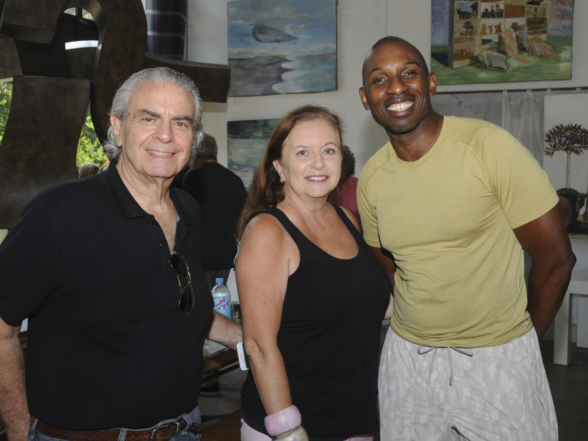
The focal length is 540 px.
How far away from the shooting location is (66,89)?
3.06 metres

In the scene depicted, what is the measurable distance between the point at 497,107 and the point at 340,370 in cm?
500

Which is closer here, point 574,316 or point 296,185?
point 296,185

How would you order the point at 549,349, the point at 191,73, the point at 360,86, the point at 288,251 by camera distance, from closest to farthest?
the point at 288,251
the point at 191,73
the point at 549,349
the point at 360,86

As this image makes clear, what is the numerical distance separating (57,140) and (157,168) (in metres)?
1.90

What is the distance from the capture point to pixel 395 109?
163cm

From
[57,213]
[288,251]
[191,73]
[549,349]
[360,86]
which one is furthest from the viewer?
[360,86]

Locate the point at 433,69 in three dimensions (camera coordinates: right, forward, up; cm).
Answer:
(156, 601, 168)

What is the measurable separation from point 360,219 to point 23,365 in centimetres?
121

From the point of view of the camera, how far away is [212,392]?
433cm

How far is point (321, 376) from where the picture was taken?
1.54m

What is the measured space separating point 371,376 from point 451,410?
0.82 feet

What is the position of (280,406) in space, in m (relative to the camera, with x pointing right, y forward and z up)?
(-0.04, 1.46, -0.50)

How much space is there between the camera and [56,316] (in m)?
1.32

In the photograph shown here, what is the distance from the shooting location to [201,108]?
66.2 inches

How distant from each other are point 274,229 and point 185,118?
0.39 m

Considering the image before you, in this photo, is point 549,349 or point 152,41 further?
point 152,41

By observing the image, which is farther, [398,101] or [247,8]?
[247,8]

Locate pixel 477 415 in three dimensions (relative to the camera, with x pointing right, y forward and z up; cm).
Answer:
(53, 155, -56)

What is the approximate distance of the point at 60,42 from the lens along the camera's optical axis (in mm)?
5712

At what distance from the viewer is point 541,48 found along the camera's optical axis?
557cm

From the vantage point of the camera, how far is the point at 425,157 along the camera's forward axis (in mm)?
1610

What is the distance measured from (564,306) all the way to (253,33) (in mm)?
4849
